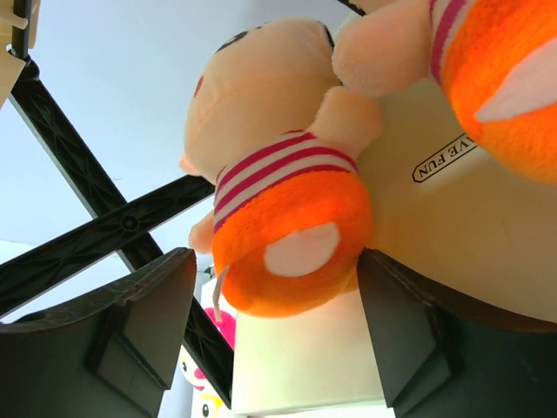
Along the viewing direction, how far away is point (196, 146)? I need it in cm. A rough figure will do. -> 19 centimetres
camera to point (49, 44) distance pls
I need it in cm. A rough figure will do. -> 36 centimetres
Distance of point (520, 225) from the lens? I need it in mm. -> 113 millimetres
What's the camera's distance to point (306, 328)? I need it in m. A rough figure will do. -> 0.19 metres
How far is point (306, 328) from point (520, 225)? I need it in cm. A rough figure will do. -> 12 centimetres
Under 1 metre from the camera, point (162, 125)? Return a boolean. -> true
